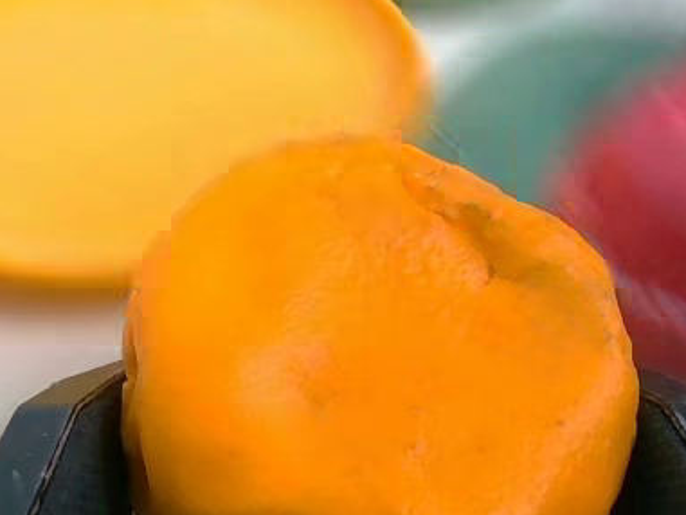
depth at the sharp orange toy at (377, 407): 7.2 centimetres.
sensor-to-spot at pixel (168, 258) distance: 8.1 centimetres.
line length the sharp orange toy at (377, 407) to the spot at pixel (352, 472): 0.8 centimetres.
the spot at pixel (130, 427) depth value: 7.9 centimetres.
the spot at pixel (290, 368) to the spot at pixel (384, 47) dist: 21.2 centimetres.
